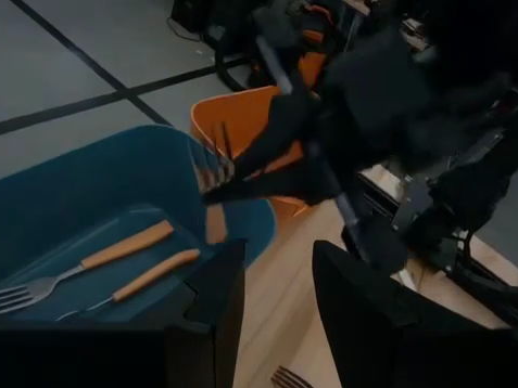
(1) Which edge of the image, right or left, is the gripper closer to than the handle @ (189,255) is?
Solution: Right.
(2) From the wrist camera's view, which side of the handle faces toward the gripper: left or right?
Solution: Right.
